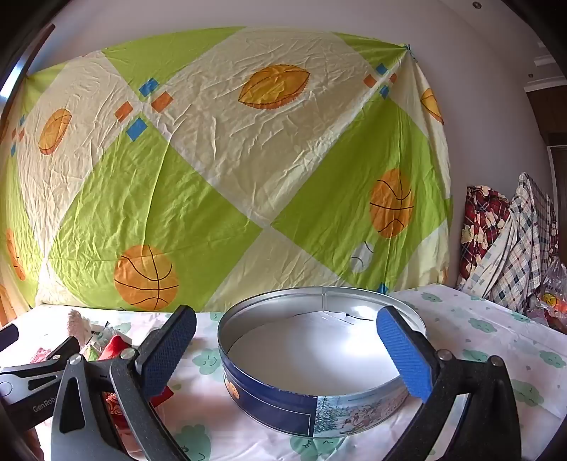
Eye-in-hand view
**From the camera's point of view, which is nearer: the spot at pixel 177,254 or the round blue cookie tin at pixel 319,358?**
round blue cookie tin at pixel 319,358

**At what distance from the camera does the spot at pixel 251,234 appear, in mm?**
404

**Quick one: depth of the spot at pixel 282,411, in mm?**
145

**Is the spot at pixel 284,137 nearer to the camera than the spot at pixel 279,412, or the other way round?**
spot at pixel 279,412

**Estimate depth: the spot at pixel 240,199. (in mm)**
381

